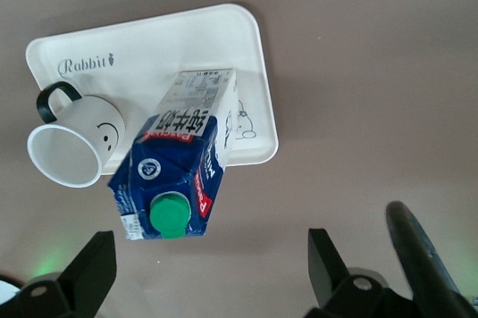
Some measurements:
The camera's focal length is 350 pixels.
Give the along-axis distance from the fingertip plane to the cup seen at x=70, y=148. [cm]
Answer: 29.5 cm
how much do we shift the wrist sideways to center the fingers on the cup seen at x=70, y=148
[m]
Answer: left 0.205 m
